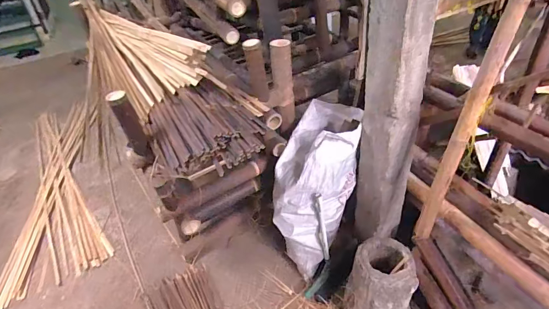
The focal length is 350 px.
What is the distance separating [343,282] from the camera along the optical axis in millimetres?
1615

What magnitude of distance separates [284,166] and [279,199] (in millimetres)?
145

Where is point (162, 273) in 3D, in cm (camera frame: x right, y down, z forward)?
(-56.5, 59.8, 178.7)

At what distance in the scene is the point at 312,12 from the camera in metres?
1.611

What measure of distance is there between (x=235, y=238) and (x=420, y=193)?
0.958 metres

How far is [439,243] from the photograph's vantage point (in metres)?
1.470

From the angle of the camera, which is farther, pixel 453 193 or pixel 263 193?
pixel 263 193

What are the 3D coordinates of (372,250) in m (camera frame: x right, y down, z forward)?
(0.392, 0.386, 1.423)

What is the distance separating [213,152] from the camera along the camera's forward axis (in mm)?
1197

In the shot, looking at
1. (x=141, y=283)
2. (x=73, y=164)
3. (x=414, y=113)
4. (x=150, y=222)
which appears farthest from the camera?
(x=73, y=164)

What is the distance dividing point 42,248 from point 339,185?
1669 millimetres

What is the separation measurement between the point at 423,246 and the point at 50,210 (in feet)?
7.014

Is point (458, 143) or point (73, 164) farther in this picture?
point (73, 164)

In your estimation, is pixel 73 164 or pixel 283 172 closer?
pixel 283 172

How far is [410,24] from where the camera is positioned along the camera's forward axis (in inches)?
40.42

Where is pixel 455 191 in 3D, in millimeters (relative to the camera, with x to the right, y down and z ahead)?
(721, 148, 1413)

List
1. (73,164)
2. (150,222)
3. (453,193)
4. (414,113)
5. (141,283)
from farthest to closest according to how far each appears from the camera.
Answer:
1. (73,164)
2. (150,222)
3. (141,283)
4. (453,193)
5. (414,113)

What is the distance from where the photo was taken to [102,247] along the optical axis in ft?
6.396

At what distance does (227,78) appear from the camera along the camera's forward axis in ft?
5.873

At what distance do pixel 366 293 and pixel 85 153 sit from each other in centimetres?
223.8

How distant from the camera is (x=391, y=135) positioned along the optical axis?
4.172 ft

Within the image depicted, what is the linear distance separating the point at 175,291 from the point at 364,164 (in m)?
1.072

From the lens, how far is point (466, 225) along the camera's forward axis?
131.1 centimetres
